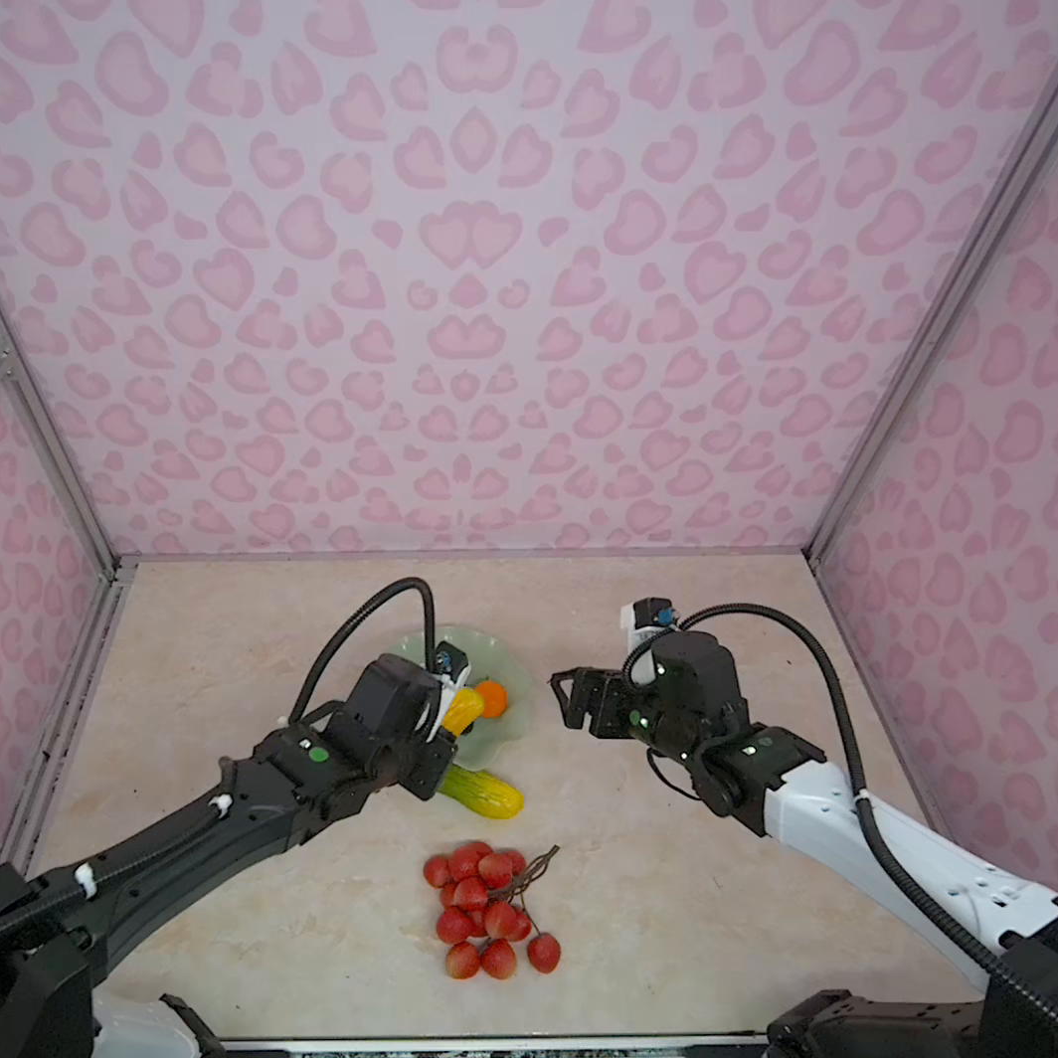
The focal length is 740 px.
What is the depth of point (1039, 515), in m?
0.84
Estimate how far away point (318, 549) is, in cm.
126.3
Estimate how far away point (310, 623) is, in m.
1.15
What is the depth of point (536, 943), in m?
0.81
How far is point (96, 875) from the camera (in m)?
0.46
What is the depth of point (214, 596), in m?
1.20
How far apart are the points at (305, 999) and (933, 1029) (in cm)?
57.9
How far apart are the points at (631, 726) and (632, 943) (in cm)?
28.8
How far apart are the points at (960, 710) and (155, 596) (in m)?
1.16
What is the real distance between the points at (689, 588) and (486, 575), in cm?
32.8
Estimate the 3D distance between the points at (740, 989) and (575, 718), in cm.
35.8
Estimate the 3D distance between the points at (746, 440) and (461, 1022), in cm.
88.3
